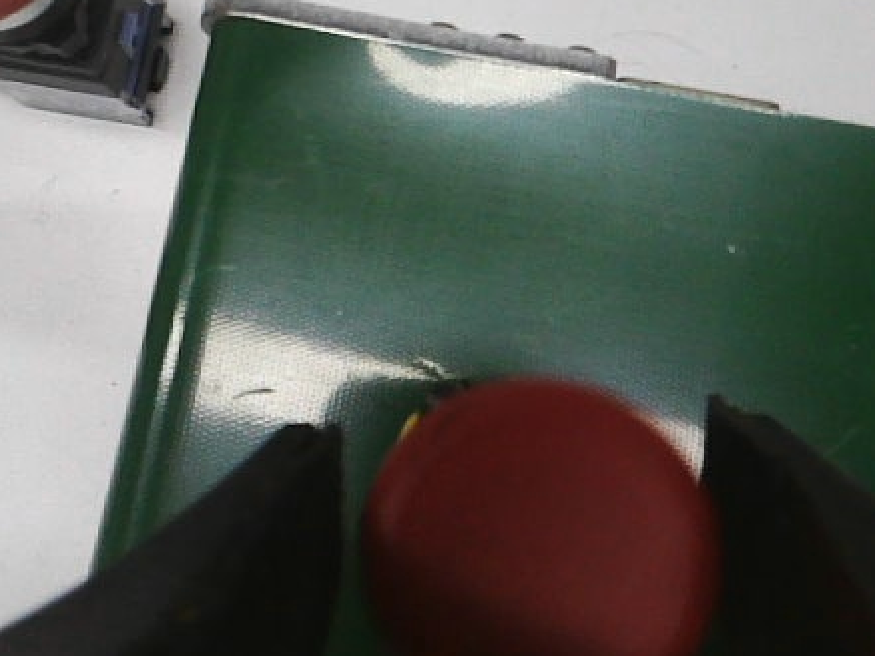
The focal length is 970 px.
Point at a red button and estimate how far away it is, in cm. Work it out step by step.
Pixel: (545, 549)
Edge pixels: (365, 554), (716, 554)
Size in the image = 716 - 365 = 351 px
True size ≈ 3.8 cm
Distance from the camera = focal length * true size / size in the image = 970 * 3.8 / 351 = 10.5 cm
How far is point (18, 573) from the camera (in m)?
0.235
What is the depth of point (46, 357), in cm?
24.3
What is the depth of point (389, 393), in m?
0.178
